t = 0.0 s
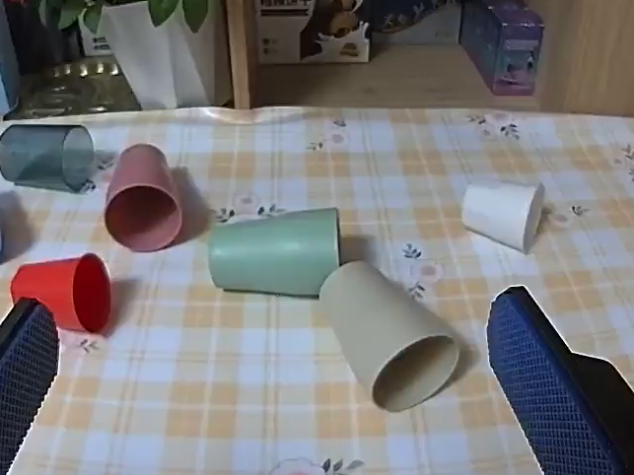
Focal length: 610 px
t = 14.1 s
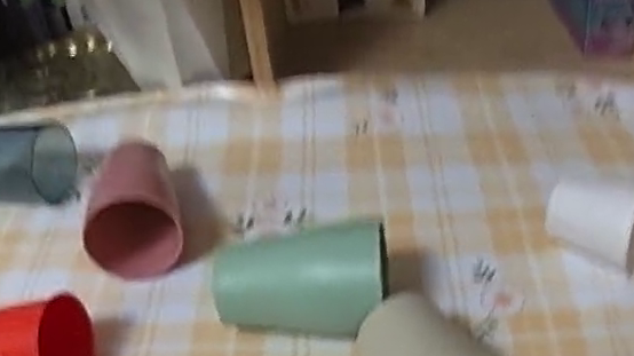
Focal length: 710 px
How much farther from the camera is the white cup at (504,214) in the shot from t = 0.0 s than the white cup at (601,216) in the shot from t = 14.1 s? 0.094 metres
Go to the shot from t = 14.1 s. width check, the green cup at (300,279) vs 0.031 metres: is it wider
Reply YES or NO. YES
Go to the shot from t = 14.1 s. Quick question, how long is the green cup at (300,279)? 0.110 metres
